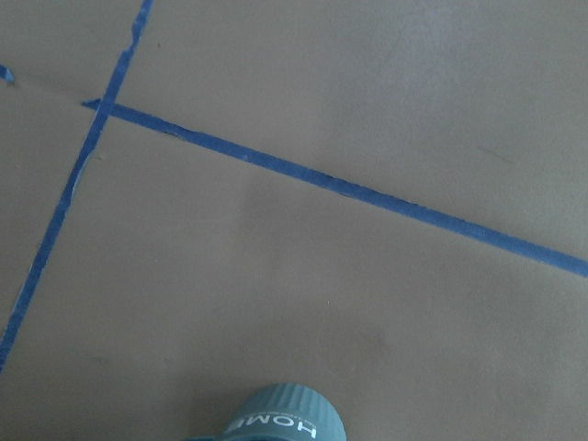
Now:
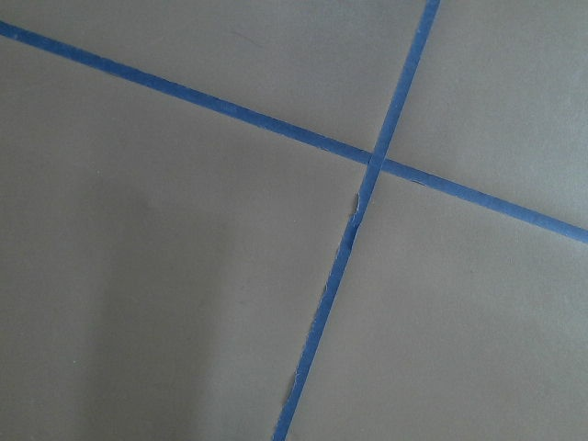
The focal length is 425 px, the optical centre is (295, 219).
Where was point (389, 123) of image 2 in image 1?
out of view
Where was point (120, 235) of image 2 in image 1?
[352, 376]
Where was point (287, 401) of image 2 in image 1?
out of view
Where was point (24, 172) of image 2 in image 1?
[248, 301]
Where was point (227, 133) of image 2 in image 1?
[474, 259]
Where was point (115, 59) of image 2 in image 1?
[348, 179]
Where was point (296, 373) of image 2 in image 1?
out of view
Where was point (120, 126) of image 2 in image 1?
[353, 251]
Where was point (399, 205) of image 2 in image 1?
out of view
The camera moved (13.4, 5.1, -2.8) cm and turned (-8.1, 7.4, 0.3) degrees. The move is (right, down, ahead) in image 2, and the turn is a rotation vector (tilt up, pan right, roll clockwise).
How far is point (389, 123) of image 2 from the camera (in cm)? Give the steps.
Match in image 1: out of view, so can't triangulate
Estimated depth ≈ 33.2 cm
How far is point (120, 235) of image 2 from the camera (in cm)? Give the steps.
Match in image 1: (352, 376)
Lens distortion: small
Corrected for the turn = (352, 376) rotated by (8.1, -7.4, -0.3) degrees = (296, 309)
Disparity in x = 296 - 120 = 176 px
Pixels from centre = 296 - 295 = 1 px
Depth = (focal length · move right - pixels from centre · move ahead) / disparity = (425 · 13.4 - 1 · (-2.8)) / 176 = (5695 - (-2.8)) / 176 = 5697.8 / 176 = 32.4 cm
